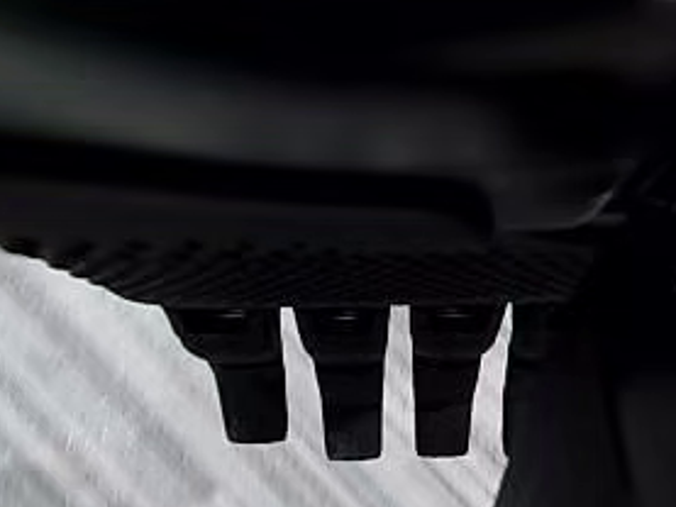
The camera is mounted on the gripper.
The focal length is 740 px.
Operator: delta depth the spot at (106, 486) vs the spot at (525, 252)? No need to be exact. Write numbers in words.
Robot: twenty-one inches
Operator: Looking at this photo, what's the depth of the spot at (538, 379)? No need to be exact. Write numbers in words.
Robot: three inches
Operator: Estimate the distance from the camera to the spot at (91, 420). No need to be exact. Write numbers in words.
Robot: twenty-five inches
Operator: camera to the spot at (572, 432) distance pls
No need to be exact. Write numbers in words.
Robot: three inches
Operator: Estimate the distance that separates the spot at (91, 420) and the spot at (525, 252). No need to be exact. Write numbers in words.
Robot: twenty-four inches
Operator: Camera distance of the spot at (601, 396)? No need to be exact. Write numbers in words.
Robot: three inches
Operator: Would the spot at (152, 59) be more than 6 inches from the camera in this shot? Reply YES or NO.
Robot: NO
